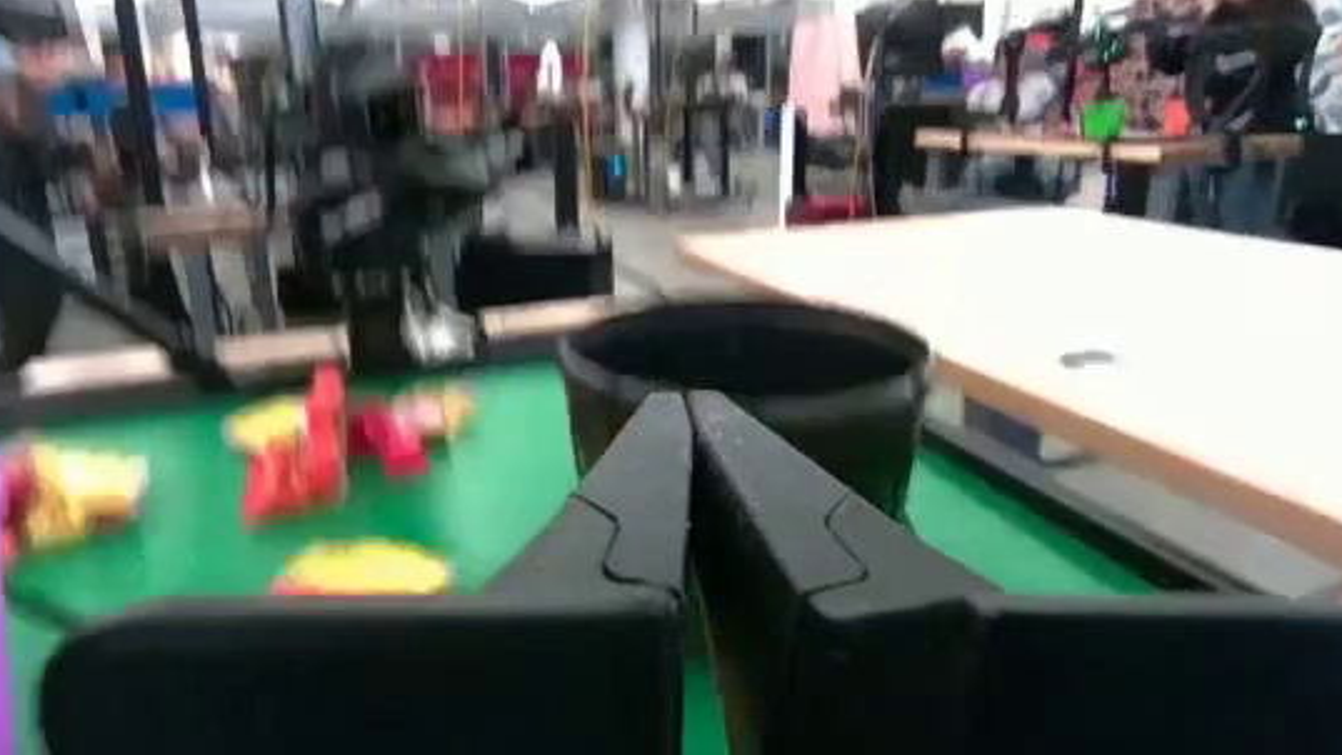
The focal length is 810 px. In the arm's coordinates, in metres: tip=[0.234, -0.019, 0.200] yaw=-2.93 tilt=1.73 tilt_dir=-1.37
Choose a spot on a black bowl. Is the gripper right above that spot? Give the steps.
Black bowl: at (750, 368)
Going straight down, the gripper lands: below the picture
Offset right in the picture ≈ 0.069 m
Offset up in the picture ≈ 0.346 m
Picture right, in the arm's axes = (cos(yaw), sin(yaw)) = (cos(-2.93), sin(-2.93)) = (-0.978, -0.210)
Picture up, in the arm's axes = (-sin(yaw), cos(yaw)) = (0.210, -0.978)
Move = offset right × picture right + offset up × picture up = 0.069 × (-0.978, -0.210) + 0.346 × (0.210, -0.978) = (0.005, -0.353) m
Target = tip + move = (0.234, -0.019) + (0.005, -0.353) = (0.239, -0.372) m
Distance to move = √(0.005² + (-0.353)²) = 0.353 m
Lined up (within 0.02 m)? 0.353 ≥ 0.02, so no
